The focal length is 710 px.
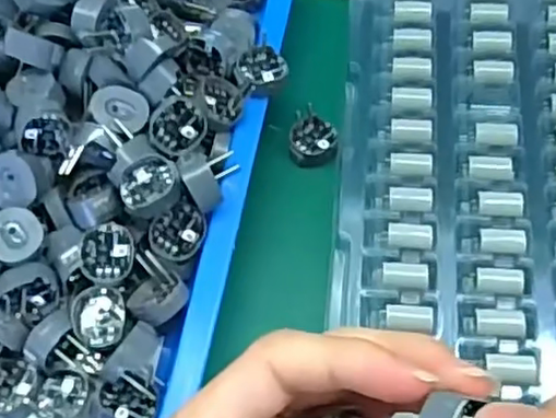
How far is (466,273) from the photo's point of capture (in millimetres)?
326

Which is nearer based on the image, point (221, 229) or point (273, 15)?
point (221, 229)

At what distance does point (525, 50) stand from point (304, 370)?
26.4cm

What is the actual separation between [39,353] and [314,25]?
26.2cm

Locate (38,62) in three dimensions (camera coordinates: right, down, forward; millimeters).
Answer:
(-122, -75, 367)

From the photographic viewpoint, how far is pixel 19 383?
34.6 cm

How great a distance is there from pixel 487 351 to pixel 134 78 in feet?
0.727

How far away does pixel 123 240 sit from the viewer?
0.345m

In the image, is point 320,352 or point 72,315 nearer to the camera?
point 320,352

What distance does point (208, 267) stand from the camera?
13.56 inches

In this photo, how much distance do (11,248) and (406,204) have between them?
0.629 ft

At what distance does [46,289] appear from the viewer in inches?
13.85

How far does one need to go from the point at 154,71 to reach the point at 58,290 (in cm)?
12.2

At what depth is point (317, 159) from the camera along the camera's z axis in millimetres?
395

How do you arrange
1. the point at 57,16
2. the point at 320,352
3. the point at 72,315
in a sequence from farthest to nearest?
the point at 57,16
the point at 72,315
the point at 320,352

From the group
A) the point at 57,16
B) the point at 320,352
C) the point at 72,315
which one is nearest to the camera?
the point at 320,352

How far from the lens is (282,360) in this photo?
0.191 meters

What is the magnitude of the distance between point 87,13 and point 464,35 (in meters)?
0.203

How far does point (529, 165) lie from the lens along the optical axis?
349mm

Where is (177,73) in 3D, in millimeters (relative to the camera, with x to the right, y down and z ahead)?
(-53, -71, 376)

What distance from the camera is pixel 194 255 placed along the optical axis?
13.89 inches

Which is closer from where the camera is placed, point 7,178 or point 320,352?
point 320,352

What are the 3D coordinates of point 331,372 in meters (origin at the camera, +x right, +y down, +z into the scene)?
(0.014, 0.042, 0.183)
